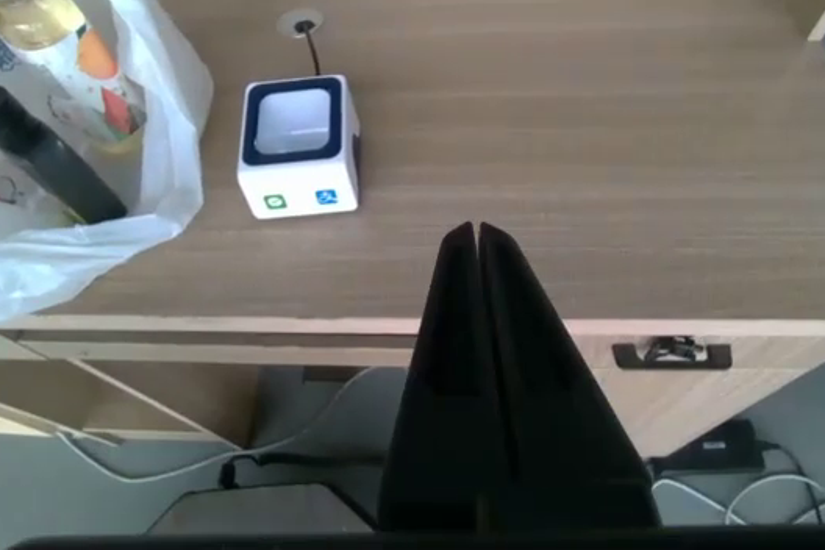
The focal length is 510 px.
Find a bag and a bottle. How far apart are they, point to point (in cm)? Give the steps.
Bag: at (17, 260), depth ≈ 36.3 cm
Bottle: at (17, 133), depth ≈ 38.9 cm
Gap in the image plane ≈ 10.0 cm
Depth gap = 38.9 - 36.3 = 2.6 cm
Distance = sqrt(gap in the image plane^2 + depth gap^2) = sqrt(10.0^2 + 2.6^2) = 10.3 cm
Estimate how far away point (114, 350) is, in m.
0.550
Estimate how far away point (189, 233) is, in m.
0.468
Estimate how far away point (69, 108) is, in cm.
47.6
